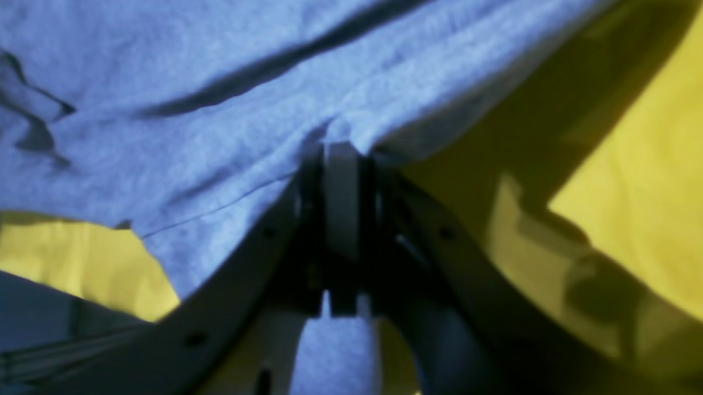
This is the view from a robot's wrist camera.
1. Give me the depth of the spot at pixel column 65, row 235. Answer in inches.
13.6 inches.
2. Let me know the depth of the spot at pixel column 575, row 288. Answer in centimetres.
13.1 centimetres.
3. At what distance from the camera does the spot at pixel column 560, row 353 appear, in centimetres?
5.6 centimetres.
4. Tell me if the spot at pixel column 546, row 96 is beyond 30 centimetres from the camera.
No.
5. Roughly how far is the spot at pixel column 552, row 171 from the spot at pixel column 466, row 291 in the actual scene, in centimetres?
8.7 centimetres.
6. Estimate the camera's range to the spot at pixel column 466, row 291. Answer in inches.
2.6 inches.
